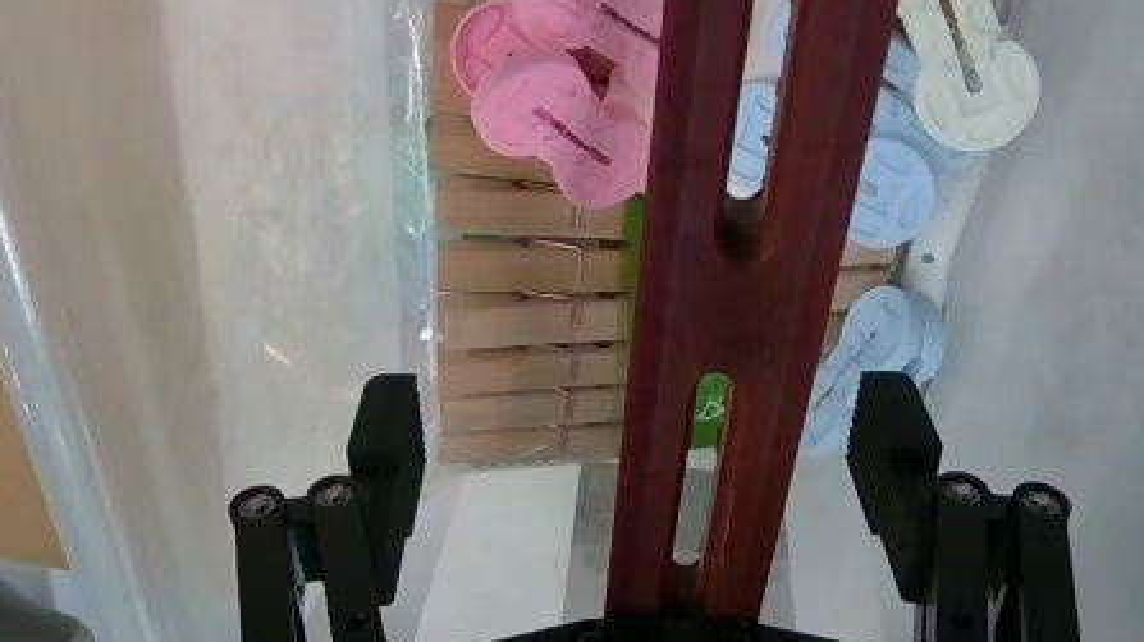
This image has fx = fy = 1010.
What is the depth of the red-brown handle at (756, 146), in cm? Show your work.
Physical size ≈ 2.0 cm
Endpoints: (653, 136), (861, 157)
Size in pixels = √((861 − 653)² + (157 − 136)²) = 209 px
Depth = focal length × physical size ÷ size in pixels = 1010 × 2.0 ÷ 209 = 9.7 cm
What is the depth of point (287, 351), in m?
0.293
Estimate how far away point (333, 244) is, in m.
0.273
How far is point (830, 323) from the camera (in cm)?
27.9
